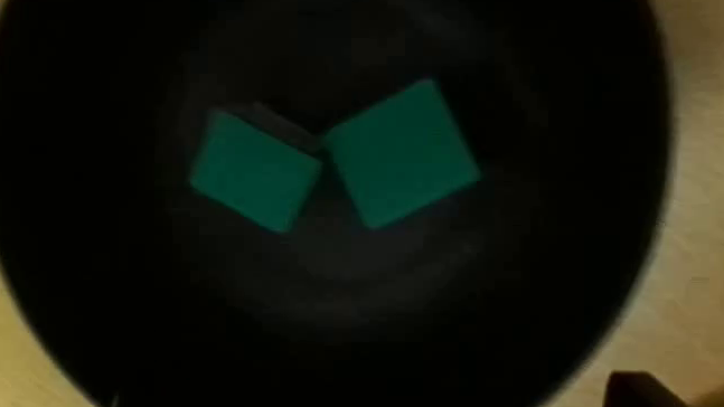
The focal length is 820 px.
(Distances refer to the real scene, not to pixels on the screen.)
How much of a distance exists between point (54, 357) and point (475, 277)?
0.126m

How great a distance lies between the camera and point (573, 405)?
27.2cm

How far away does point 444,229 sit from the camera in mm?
260

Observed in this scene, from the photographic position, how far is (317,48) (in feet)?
0.842

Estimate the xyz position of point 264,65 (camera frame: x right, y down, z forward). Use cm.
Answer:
(-3.1, -4.3, 25.9)

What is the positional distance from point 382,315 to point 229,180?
0.224ft

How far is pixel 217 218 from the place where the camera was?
267 millimetres

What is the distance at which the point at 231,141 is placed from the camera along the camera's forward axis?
23.1cm

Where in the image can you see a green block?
[254, 170]

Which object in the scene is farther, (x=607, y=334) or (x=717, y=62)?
(x=717, y=62)

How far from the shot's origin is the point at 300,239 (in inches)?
10.50

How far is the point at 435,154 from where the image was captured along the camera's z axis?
0.767 feet

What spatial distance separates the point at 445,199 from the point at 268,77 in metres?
0.067

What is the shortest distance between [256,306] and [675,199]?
130 mm

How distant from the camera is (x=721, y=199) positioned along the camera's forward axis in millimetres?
258

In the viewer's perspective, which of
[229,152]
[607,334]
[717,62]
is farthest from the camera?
[717,62]

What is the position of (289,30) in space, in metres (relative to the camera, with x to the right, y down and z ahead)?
(-0.023, -0.053, 0.257)

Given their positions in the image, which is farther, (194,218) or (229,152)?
(194,218)
